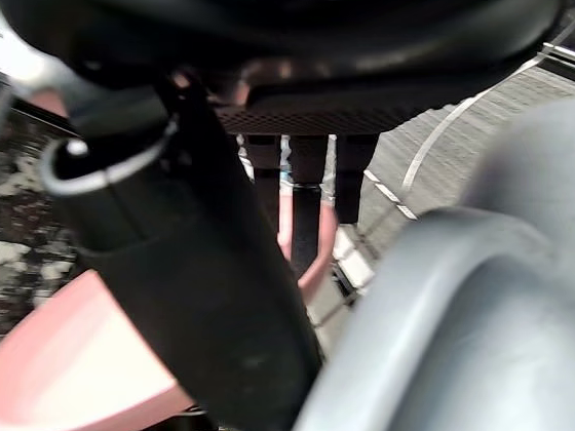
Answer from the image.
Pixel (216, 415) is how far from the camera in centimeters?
7.3 cm

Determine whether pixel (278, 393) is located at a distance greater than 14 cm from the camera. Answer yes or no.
no

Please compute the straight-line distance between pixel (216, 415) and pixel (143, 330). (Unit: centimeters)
2.9 cm

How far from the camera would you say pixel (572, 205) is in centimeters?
7.5 cm

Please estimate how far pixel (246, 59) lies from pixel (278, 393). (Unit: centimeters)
7.0 cm

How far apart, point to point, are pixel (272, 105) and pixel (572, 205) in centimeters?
7.8 cm

